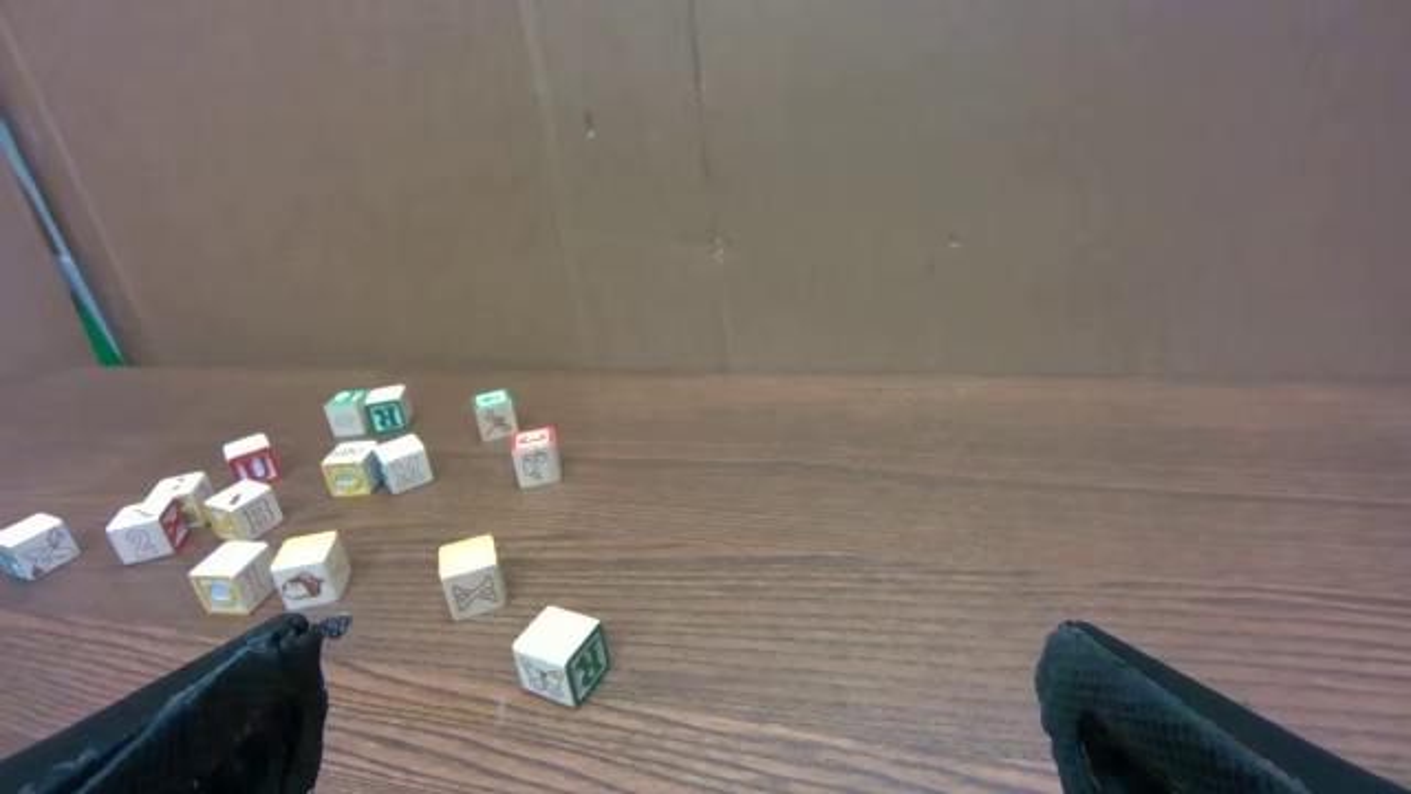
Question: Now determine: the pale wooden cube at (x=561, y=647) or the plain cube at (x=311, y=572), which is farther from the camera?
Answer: The plain cube is further.

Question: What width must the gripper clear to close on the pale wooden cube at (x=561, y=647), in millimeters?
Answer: 42 millimeters or so.

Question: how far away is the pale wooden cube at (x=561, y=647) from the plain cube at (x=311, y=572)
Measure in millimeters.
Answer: Approximately 178 millimeters.

